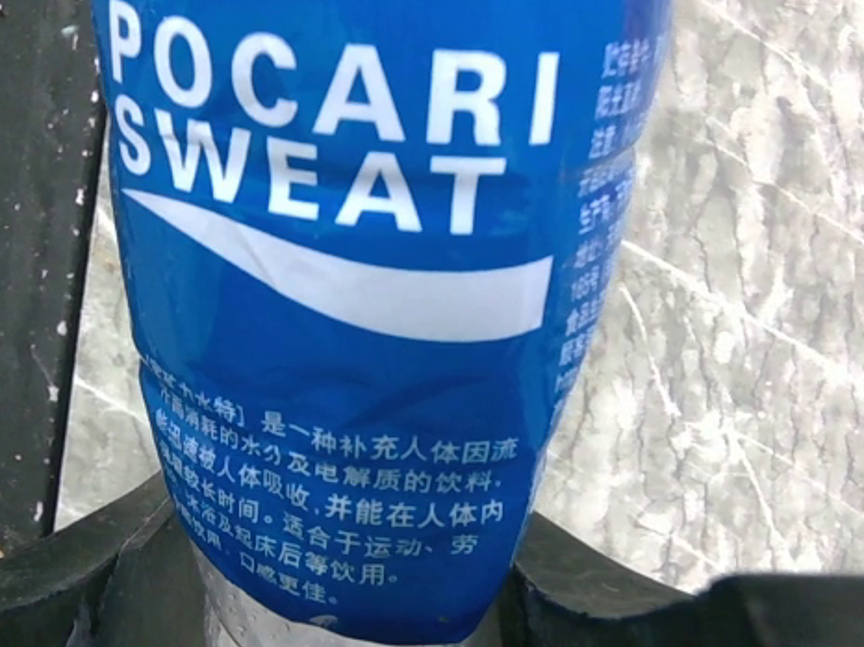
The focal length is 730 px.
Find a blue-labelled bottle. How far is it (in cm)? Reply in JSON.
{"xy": [377, 123], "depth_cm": 4.9}
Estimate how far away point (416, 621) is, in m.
0.07
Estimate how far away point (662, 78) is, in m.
0.23
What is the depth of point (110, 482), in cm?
23.2
